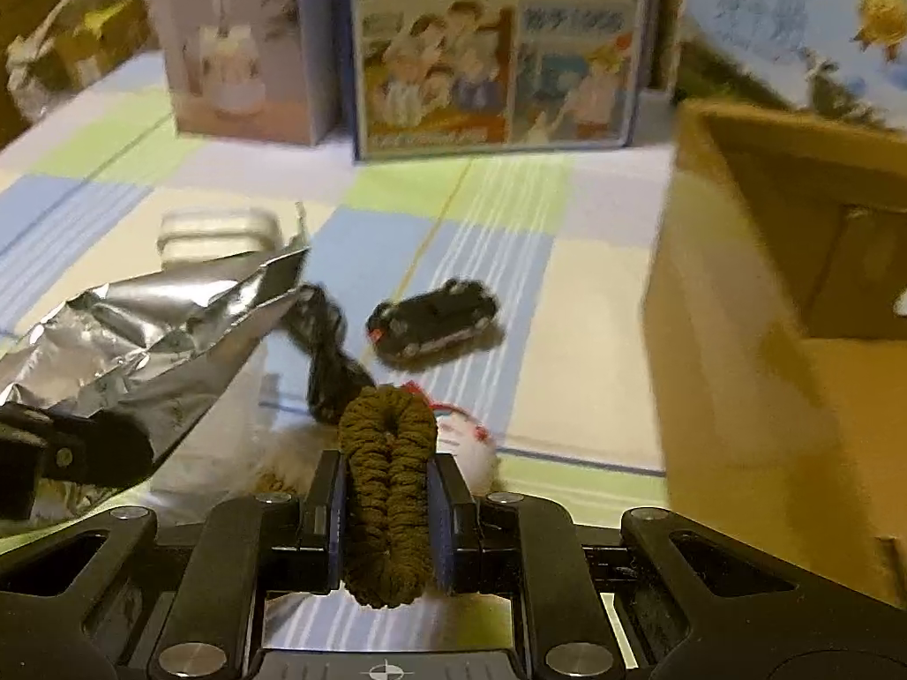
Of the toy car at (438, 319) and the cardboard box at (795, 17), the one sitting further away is the cardboard box.
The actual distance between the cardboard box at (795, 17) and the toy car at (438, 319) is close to 0.377 m.
